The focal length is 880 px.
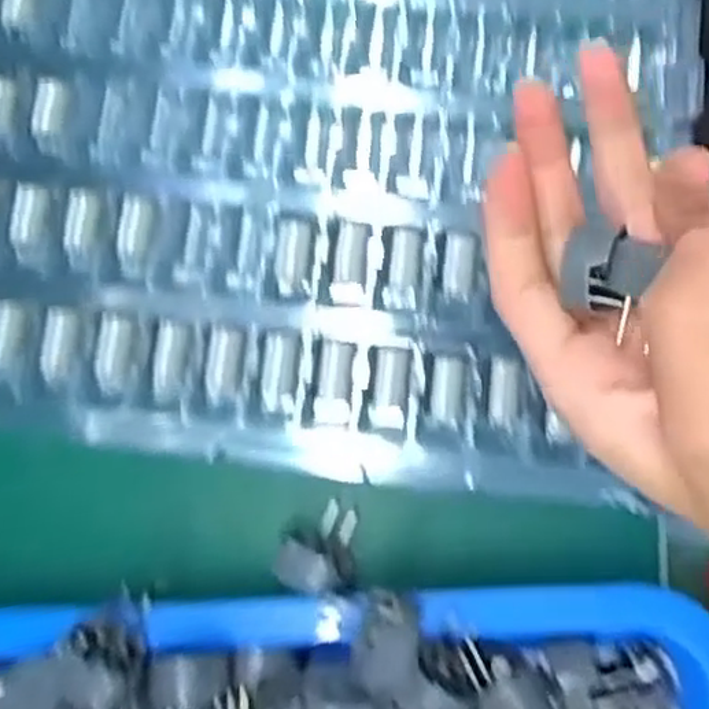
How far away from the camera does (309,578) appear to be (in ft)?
1.11

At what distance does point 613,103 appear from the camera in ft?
0.83

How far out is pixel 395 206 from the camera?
0.32 metres

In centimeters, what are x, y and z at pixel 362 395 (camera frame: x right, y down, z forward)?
(0.4, 1.2, 32.4)

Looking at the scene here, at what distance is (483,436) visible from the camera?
0.32m

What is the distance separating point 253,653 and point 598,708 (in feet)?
0.40

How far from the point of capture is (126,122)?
0.34 m

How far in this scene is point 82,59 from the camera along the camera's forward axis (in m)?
0.33

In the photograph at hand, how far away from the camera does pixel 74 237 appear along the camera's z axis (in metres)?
0.33

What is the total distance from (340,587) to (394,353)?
0.08 m

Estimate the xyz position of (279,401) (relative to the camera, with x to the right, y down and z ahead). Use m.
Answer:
(-0.027, 0.014, 0.334)

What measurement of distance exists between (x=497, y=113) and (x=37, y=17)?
0.597ft

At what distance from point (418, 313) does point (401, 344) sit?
0.01 metres

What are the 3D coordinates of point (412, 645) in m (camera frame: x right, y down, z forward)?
(0.020, 0.090, 0.314)

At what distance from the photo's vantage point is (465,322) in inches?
12.60

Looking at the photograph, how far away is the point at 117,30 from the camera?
1.102 feet
